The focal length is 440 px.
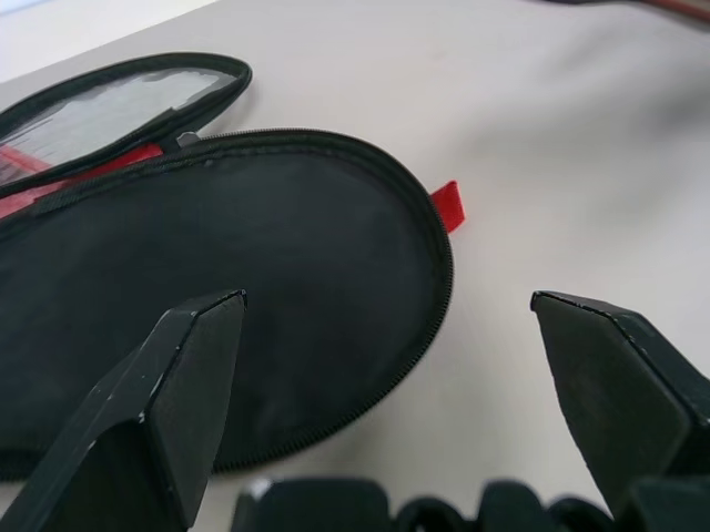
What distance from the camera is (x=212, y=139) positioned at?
0.867 ft

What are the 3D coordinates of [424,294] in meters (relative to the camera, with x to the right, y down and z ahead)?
(0.028, 0.010, 0.176)

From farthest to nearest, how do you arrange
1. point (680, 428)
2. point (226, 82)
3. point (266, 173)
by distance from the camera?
point (226, 82) → point (266, 173) → point (680, 428)

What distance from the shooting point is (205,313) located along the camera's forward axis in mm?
80

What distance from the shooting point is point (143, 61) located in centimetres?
40.6

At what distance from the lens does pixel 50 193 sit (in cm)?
24.8

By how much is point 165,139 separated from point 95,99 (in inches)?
6.63

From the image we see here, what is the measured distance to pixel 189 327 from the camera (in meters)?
0.07

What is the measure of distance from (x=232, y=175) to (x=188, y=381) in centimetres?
19.9

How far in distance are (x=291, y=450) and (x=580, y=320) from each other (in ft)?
0.31

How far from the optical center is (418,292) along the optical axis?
6.97 inches

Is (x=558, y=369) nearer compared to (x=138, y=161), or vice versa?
(x=558, y=369)

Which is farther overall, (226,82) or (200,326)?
(226,82)

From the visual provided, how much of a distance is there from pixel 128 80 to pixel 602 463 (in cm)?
46.4

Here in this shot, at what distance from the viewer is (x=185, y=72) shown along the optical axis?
39.5 cm

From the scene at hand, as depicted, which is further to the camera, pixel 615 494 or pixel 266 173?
pixel 266 173

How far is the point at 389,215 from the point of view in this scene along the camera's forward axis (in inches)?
8.42

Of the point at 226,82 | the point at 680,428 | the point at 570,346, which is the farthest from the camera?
the point at 226,82

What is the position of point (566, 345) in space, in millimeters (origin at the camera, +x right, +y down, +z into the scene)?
(43, 16, 90)

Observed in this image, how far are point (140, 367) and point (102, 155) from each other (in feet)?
0.79

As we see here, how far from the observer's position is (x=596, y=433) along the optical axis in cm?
7.8

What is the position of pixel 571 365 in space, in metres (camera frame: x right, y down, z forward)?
(0.043, 0.019, 0.087)
